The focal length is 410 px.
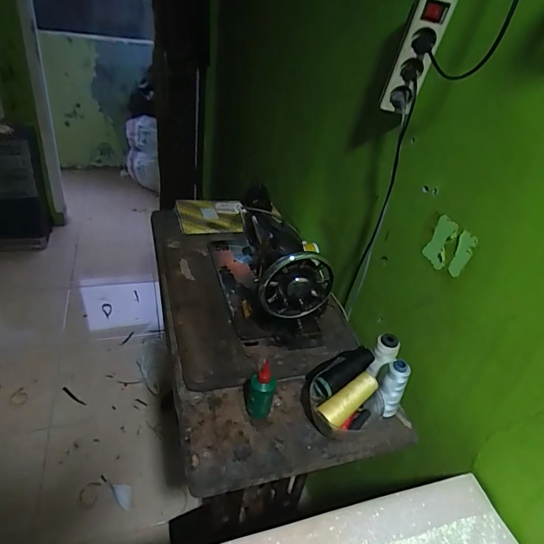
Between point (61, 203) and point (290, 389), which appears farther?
point (61, 203)

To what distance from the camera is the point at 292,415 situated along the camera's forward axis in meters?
0.693

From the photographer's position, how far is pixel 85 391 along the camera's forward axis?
1.523 metres

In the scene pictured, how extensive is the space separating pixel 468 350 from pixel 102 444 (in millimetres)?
1237

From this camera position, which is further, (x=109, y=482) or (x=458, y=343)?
(x=109, y=482)

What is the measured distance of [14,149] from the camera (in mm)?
1809

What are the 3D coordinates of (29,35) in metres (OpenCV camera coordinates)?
(-1.033, -1.008, 1.732)

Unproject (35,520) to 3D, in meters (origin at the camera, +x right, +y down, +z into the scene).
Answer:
(-0.669, 0.703, 1.151)

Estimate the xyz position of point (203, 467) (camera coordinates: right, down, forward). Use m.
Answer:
(-0.102, 0.290, 0.605)

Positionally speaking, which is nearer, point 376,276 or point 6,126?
point 376,276

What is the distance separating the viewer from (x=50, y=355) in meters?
1.656

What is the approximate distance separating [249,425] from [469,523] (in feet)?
1.125

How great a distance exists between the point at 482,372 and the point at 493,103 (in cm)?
38.8

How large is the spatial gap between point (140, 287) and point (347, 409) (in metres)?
1.623

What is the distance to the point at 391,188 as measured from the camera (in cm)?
74.6

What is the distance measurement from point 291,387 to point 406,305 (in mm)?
265

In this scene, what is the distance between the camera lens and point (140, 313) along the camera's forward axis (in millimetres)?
1930

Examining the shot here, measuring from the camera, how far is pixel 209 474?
1.964ft

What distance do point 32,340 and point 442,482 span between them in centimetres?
169.5

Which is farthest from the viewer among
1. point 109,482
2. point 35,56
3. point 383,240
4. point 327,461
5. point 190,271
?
point 35,56

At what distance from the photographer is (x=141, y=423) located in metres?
1.460

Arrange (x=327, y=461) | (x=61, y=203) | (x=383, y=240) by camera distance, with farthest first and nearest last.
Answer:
(x=61, y=203), (x=383, y=240), (x=327, y=461)

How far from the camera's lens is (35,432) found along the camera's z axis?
4.503ft
